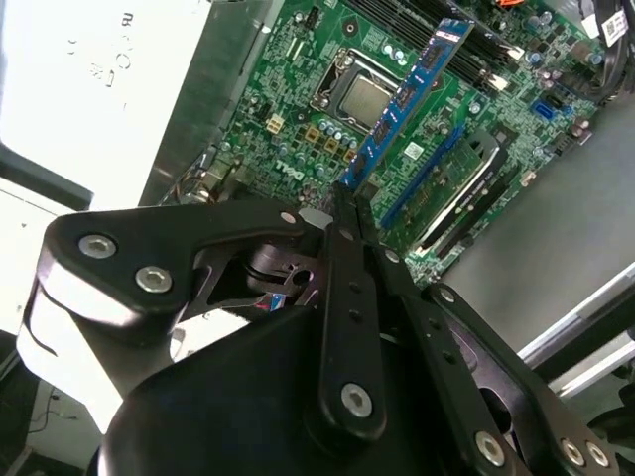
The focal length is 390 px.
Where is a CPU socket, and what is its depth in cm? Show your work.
Location: (355, 89)
Opposite edges: (339, 119), (373, 60)
Apparent span = √((373 - 339)² + (119 - 60)²) = 68 px
Actual span ≈ 4.9 cm
Distance = focal length · actual span / apparent span = 390 · 4.9 / 68 = 28.1 cm
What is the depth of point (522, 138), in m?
0.31
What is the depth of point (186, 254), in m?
0.08
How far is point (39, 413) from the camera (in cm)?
183.7
